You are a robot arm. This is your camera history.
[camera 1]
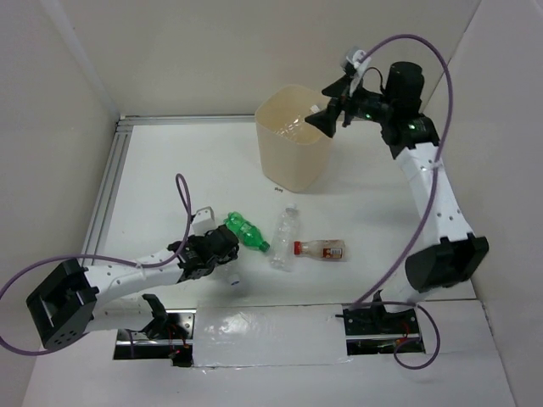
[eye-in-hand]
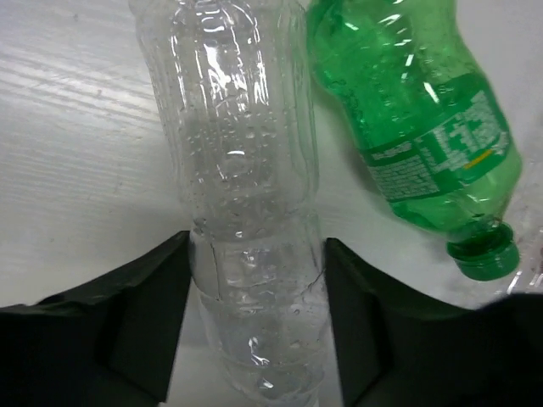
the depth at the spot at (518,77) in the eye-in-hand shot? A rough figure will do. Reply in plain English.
It's roughly 20cm from the lens.
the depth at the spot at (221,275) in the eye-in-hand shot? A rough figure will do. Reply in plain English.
Close to 16cm.
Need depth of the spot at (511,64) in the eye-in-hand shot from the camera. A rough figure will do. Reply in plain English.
That's 19cm.
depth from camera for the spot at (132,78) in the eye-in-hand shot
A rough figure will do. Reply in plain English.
Estimated at 15cm.
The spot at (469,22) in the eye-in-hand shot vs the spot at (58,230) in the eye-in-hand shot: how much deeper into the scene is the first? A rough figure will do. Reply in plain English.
Just about 3cm.
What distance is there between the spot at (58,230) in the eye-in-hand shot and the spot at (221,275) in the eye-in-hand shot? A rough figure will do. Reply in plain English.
They're about 8cm apart.
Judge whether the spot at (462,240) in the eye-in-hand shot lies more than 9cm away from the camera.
Yep.
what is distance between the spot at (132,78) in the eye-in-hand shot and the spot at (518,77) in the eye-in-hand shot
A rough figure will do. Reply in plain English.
Around 22cm.
